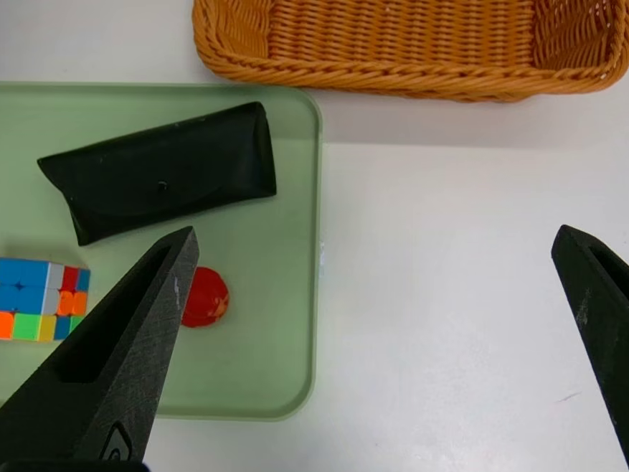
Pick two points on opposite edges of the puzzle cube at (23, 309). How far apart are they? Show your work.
Physical size ≈ 5.5 cm
Opposite edges: (21, 339), (28, 260)
Size in pixels = √((28 - 21)² + (339 - 260)²) = 79 px
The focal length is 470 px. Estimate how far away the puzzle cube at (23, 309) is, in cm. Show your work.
Depth = focal length × physical size / size in pixels = 470 × 5.5 / 79 = 32.7 cm
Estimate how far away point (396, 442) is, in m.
0.358
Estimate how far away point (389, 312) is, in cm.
37.2
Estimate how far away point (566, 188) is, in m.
0.387
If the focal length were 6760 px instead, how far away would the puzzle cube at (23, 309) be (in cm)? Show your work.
Depth = focal length × physical size / size in pixels = 6760 × 5.5 / 79 = 470.6 cm
